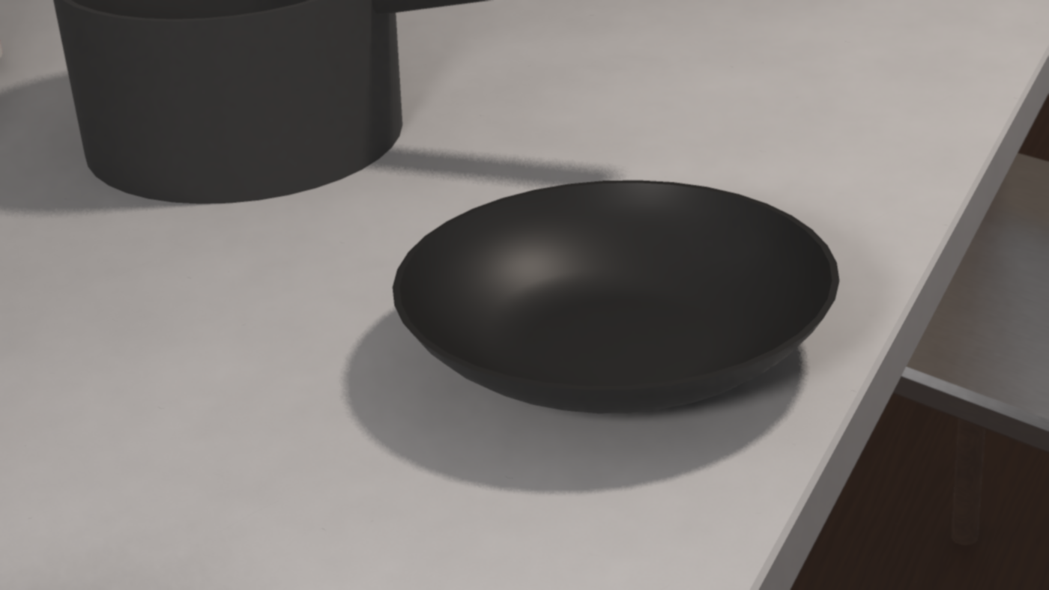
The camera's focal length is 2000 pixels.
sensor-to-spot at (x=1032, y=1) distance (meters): 1.155
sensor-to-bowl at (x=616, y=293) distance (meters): 0.862
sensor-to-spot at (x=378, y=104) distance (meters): 0.998
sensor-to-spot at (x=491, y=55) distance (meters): 1.125
